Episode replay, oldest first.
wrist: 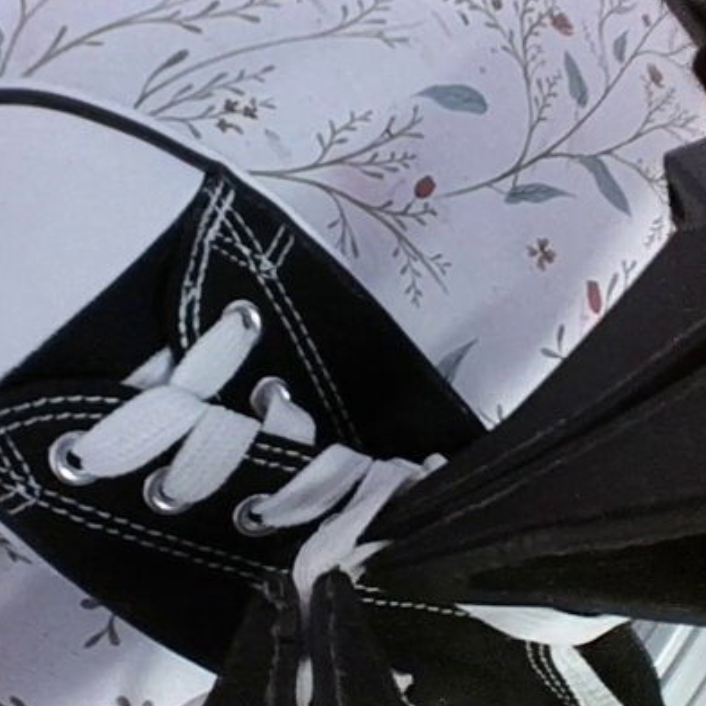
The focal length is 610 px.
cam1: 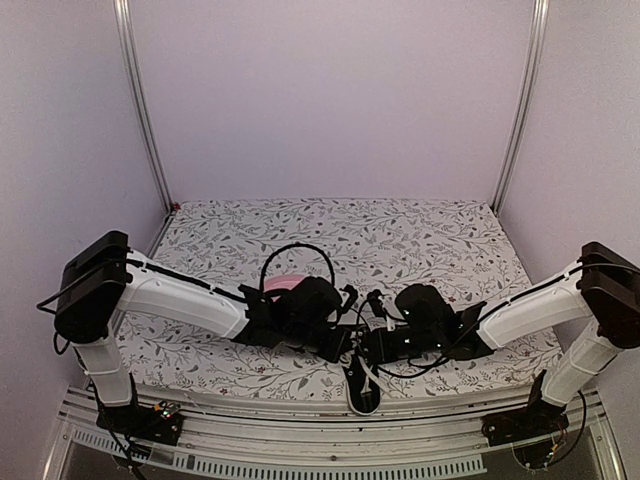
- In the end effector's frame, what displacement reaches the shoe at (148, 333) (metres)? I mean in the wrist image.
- 0.027 m left, 0.035 m up, 0.027 m forward
